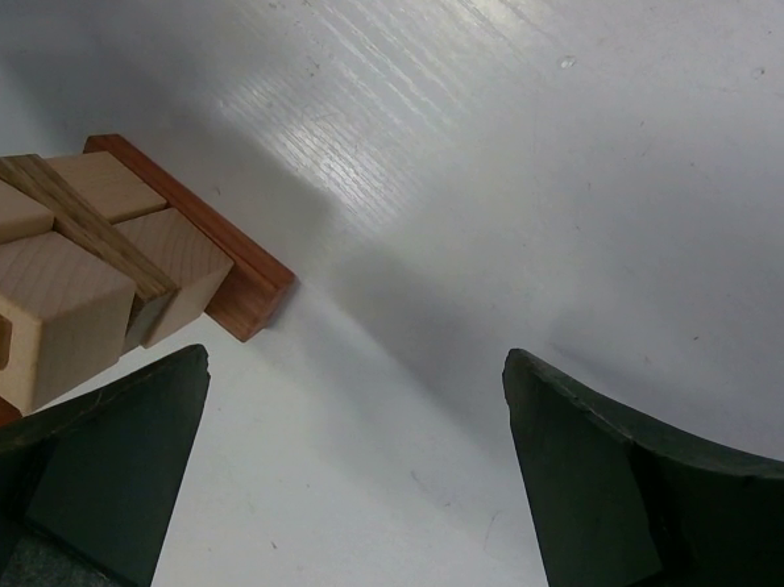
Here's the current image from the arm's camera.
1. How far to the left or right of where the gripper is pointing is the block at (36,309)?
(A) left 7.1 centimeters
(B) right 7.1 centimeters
A
